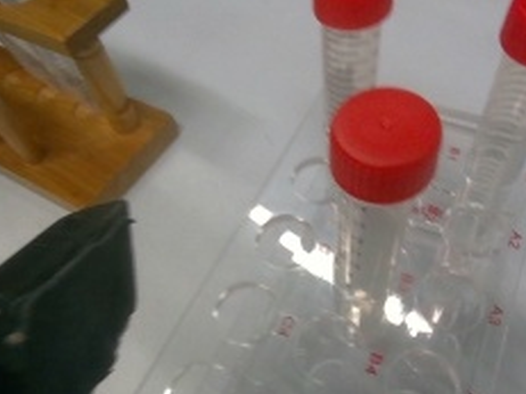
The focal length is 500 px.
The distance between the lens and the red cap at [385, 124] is 9.0 cm.
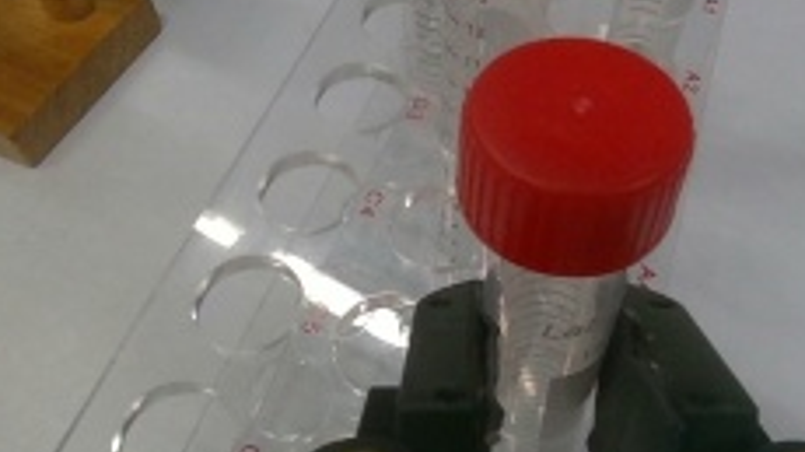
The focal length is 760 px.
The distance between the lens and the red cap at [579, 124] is 5.4 cm.
